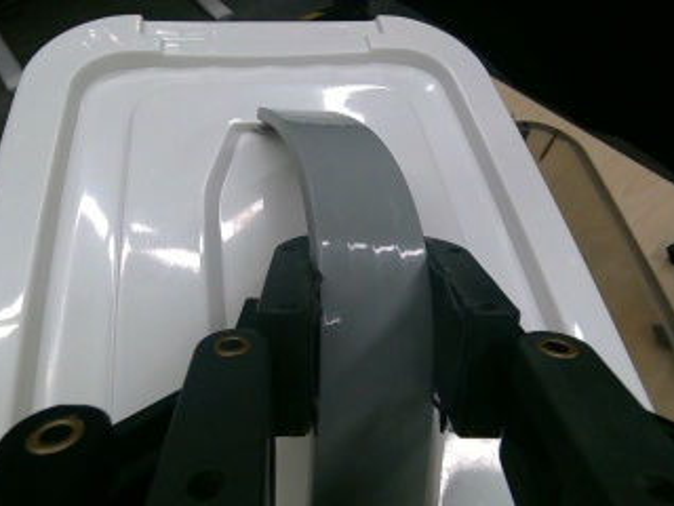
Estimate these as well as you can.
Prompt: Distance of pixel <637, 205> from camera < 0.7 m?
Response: yes

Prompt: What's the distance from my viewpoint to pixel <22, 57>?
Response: about 153.0 cm

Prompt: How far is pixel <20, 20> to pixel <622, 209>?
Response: about 203.8 cm

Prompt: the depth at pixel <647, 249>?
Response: about 44.7 cm

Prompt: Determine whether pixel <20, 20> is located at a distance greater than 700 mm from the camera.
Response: yes

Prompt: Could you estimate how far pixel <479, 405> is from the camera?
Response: about 7.6 cm

